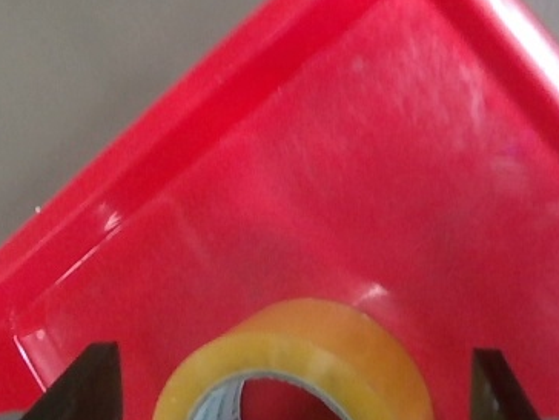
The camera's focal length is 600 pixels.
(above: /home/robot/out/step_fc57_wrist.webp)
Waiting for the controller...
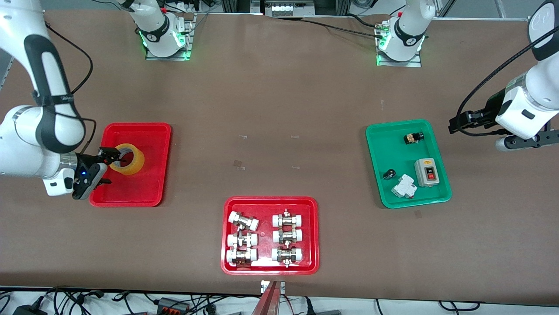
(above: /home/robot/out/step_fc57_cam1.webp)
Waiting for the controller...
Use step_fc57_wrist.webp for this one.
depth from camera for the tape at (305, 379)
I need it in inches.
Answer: 8.1 inches
